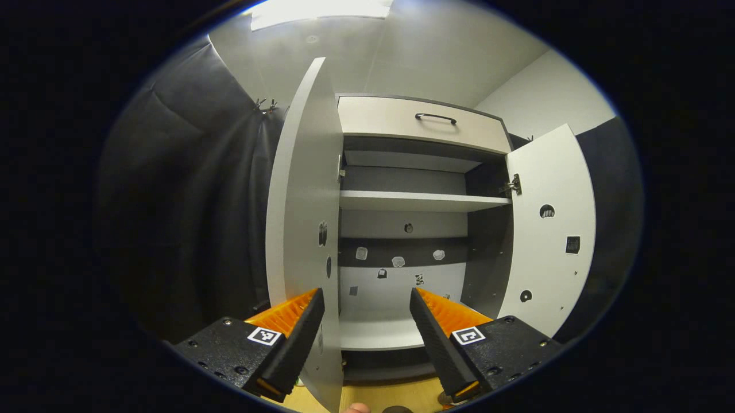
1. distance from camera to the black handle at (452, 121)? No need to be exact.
Roughly 39 cm
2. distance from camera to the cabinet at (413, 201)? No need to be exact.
Roughly 41 cm
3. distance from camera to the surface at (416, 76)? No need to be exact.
Roughly 140 cm
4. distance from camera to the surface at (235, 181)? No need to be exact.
Roughly 58 cm
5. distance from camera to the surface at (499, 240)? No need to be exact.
Roughly 42 cm
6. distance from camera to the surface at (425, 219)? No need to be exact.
Roughly 61 cm
